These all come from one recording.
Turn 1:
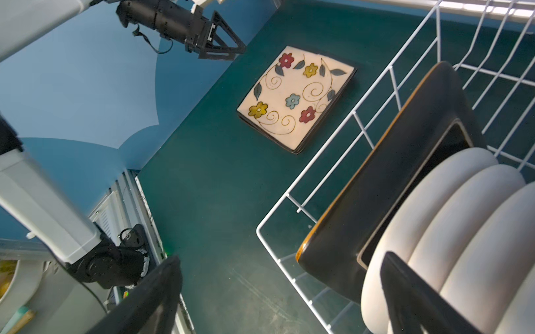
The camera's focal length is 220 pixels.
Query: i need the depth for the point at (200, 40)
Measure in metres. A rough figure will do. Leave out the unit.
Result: 0.36
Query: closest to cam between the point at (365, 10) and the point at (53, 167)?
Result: point at (365, 10)
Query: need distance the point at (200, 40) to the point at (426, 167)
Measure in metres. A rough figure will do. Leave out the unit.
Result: 0.36
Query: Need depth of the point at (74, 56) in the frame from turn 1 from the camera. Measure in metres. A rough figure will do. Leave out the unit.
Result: 0.51
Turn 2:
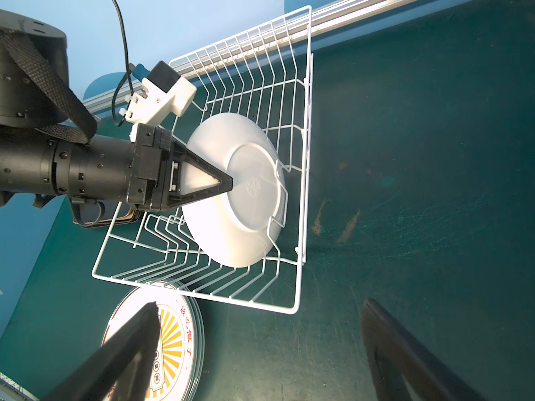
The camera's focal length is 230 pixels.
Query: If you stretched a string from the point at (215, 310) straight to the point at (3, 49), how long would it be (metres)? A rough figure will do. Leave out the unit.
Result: 0.37
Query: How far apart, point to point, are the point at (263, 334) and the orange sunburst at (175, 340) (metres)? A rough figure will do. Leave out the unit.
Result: 0.15
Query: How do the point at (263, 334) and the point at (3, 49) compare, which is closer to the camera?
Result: point at (3, 49)
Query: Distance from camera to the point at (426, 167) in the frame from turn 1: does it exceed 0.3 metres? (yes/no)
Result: no
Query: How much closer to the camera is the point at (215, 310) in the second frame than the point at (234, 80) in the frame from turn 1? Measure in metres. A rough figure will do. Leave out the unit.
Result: 0.27
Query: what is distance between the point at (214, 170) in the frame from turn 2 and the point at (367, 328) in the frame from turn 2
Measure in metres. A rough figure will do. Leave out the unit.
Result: 0.19
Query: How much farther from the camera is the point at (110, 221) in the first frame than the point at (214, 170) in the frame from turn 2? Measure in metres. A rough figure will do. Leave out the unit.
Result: 0.42
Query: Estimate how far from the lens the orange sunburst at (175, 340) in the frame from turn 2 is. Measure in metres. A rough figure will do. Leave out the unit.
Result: 0.37
